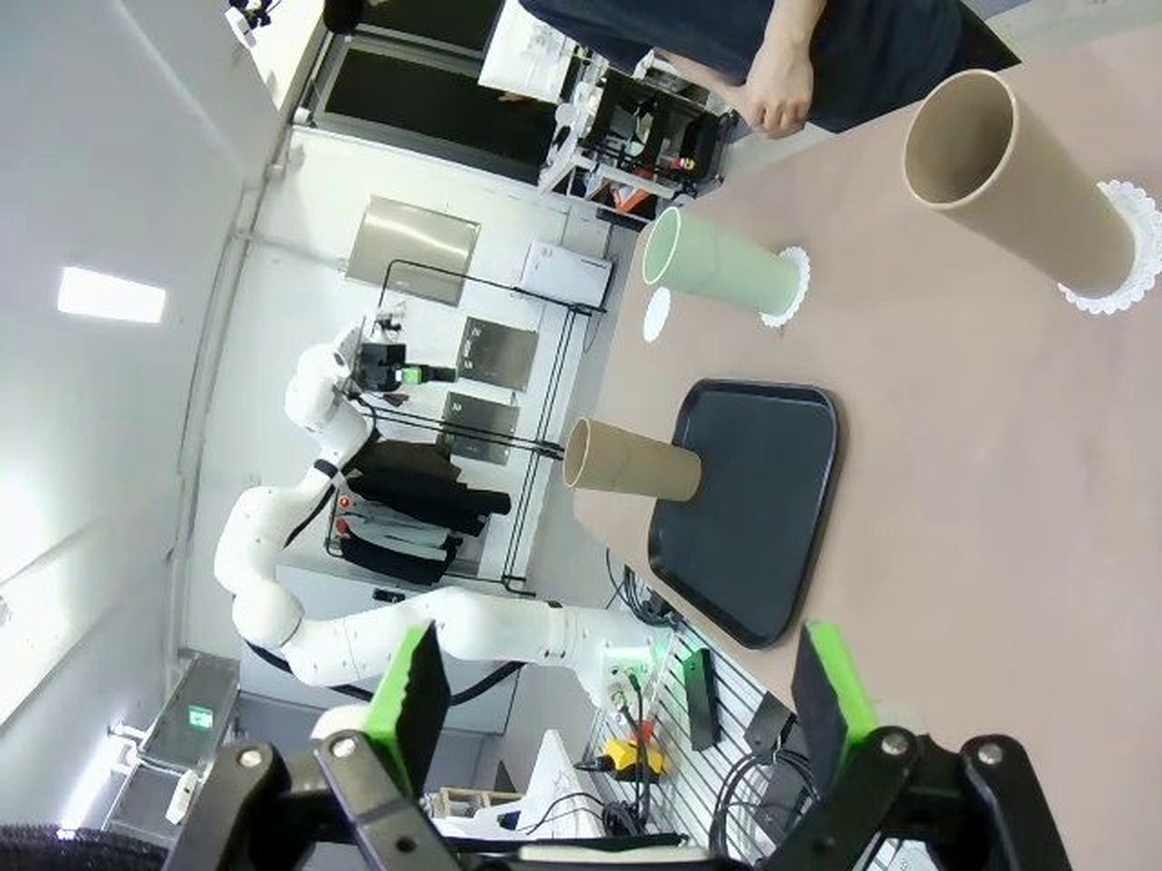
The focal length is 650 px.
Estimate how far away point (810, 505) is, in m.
0.59
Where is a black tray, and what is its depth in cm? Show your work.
Location: (732, 548)
Endpoints: (712, 619), (773, 385)
Size in pixels = √((773 - 712)² + (619 - 385)²) = 242 px
Physical size ≈ 26.3 cm
Depth = focal length × physical size / size in pixels = 650 × 26.3 / 242 = 70.6 cm
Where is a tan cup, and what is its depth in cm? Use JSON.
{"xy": [966, 146], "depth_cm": 31.2}
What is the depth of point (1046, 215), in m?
0.26
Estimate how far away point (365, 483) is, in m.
4.17
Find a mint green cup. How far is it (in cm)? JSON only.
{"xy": [696, 258], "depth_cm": 64.1}
